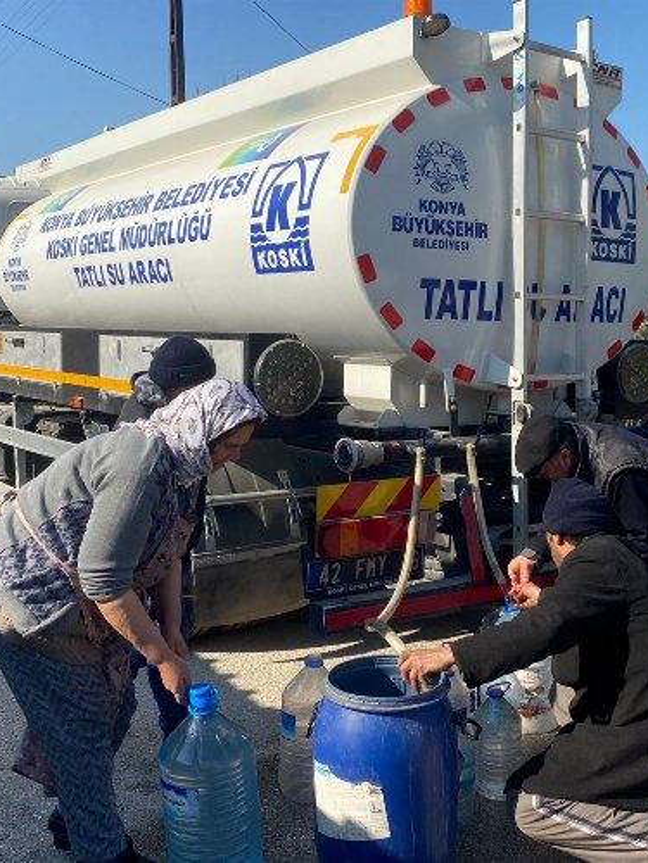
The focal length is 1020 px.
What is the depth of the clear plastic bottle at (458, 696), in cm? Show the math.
Edges: (451, 668), (464, 722)
Real span ~ 18.3 cm
Span in pixels = sqrt((464 - 451)**2 + (722 - 668)**2) = 56 px
Depth = focal length * real span / span in pixels = 1020 * 18.3 / 56 = 333.3 cm
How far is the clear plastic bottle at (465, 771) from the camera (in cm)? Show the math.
Edges: (466, 716), (467, 826)
Real span ~ 36.7 cm
Span in pixels = sqrt((467 - 466)**2 + (826 - 716)**2) = 110 px
Depth = focal length * real span / span in pixels = 1020 * 36.7 / 110 = 340.3 cm
